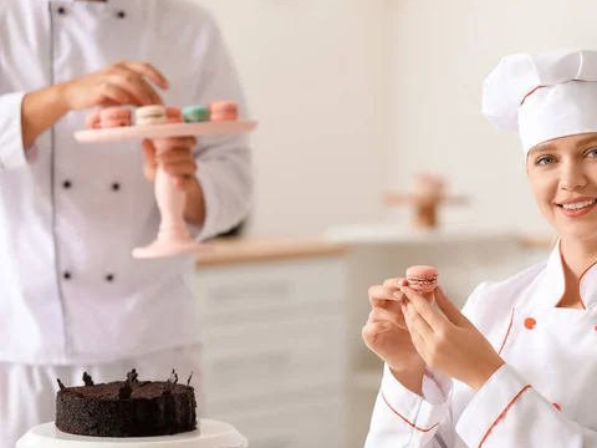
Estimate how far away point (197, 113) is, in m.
2.541
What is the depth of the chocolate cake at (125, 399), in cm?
223.7
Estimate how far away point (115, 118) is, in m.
2.561
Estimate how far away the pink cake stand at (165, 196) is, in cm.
263.8
